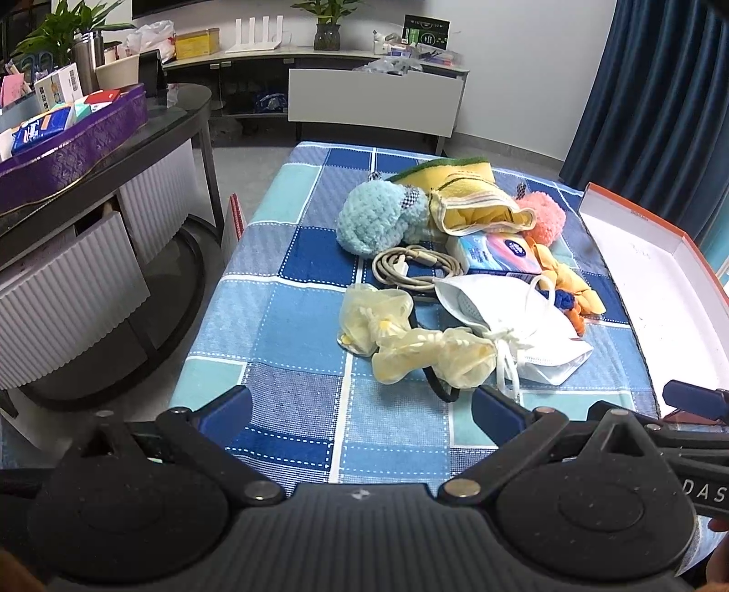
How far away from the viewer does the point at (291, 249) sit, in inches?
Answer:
11.2
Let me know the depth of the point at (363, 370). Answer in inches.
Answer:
8.4
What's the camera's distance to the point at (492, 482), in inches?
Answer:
2.5
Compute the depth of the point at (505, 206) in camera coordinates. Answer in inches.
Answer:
10.0
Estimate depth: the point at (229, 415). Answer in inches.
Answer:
4.5
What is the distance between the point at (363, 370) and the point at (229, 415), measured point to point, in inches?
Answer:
4.3
